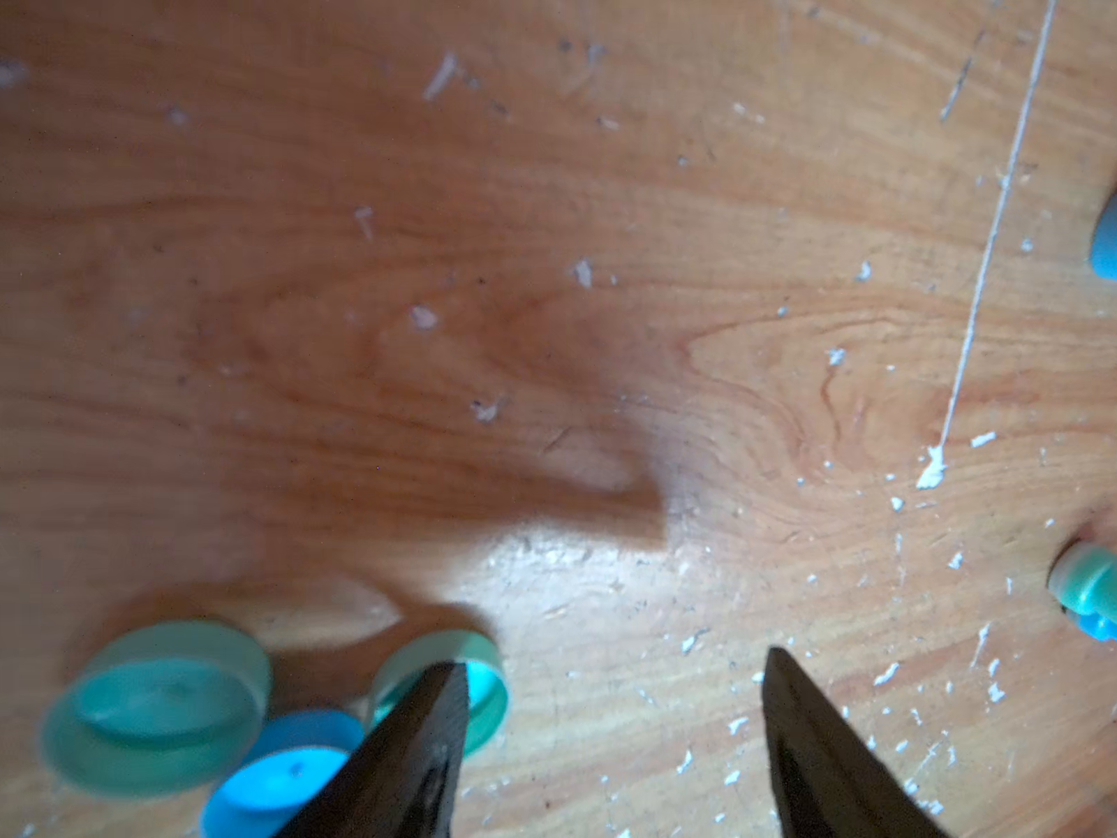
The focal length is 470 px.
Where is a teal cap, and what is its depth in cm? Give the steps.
Pixel: (155, 723)
Opposite edges: (155, 625), (155, 795)
Span in pixels = 795 − 625 = 170 px
Actual span ≈ 2.7 cm
Distance = focal length × actual span ÷ span in pixels = 470 × 2.7 ÷ 170 = 7.5 cm
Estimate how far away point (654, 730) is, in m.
0.127
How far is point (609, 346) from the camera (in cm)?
8.7
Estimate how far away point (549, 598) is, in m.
0.100
